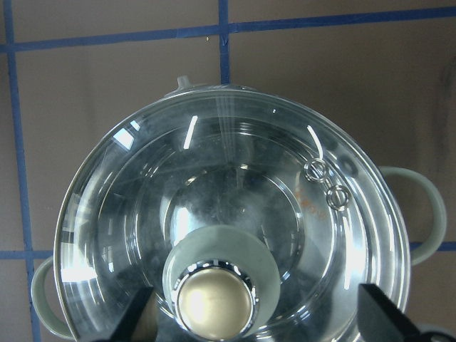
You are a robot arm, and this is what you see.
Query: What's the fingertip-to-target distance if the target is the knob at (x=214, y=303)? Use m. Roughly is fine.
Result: 0.02
